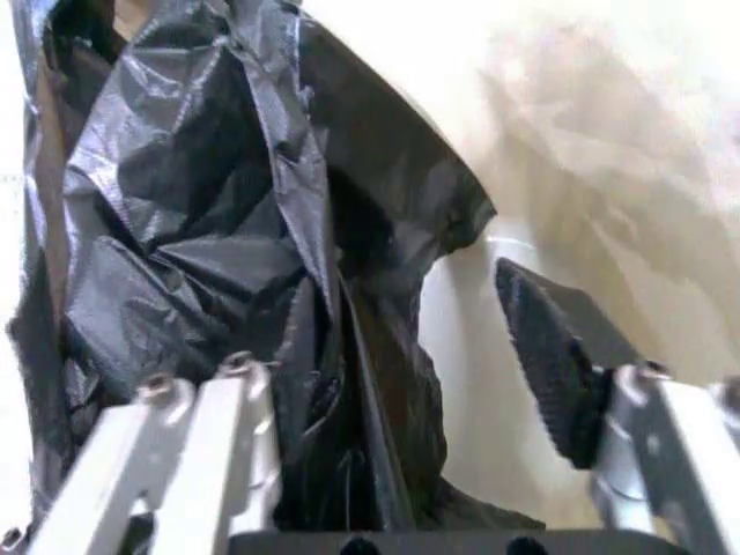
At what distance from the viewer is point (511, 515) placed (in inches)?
12.13

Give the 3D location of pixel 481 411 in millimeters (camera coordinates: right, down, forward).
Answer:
(105, 87, 335)

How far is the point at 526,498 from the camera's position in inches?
12.26

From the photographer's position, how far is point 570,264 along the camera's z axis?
1.051 feet

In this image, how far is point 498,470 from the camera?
0.32 metres

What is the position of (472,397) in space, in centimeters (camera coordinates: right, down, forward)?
(9.8, 7.9, 33.9)

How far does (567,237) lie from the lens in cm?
32.0

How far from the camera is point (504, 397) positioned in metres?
0.33

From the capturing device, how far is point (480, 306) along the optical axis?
34.6 centimetres

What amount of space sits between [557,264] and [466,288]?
0.08m

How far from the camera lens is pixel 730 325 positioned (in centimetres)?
26.3

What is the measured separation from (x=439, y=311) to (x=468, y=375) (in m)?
0.05

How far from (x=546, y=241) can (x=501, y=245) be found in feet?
0.12

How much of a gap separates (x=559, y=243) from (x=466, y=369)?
0.12 meters

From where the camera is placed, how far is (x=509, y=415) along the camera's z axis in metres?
0.32

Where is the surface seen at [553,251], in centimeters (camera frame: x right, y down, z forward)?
(16.6, -1.9, 32.6)
